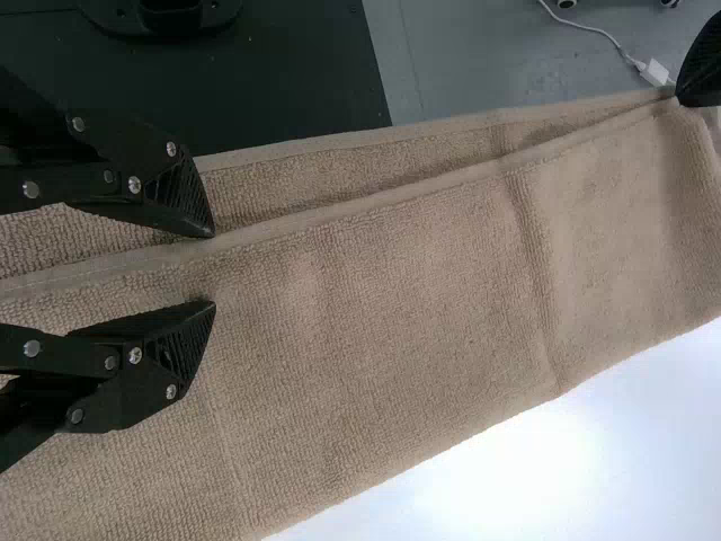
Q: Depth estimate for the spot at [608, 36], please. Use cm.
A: 133.2 centimetres
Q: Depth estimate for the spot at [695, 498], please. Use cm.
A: 34.4 centimetres
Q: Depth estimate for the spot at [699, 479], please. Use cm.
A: 34.4 centimetres
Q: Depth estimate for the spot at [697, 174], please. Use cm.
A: 30.9 centimetres
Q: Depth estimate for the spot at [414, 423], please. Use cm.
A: 23.2 centimetres
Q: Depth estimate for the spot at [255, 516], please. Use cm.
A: 20.5 centimetres
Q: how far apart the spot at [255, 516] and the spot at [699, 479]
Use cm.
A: 34.6 centimetres
